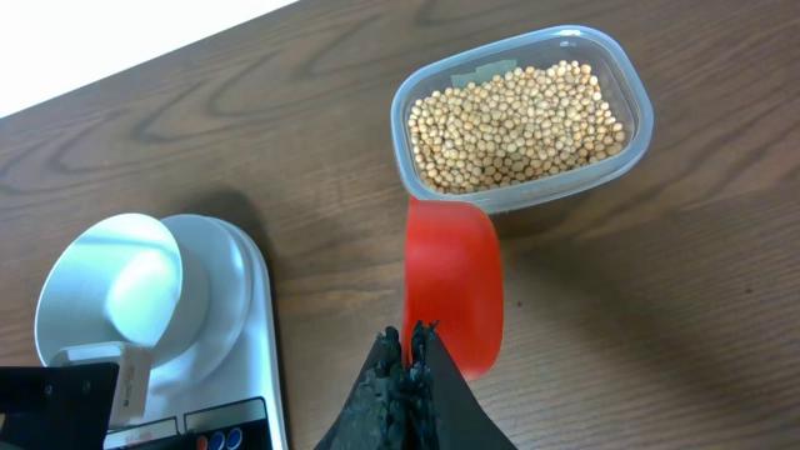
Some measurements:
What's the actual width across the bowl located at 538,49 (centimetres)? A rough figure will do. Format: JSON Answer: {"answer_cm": 16}
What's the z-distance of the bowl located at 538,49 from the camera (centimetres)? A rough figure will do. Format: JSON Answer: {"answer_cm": 29}
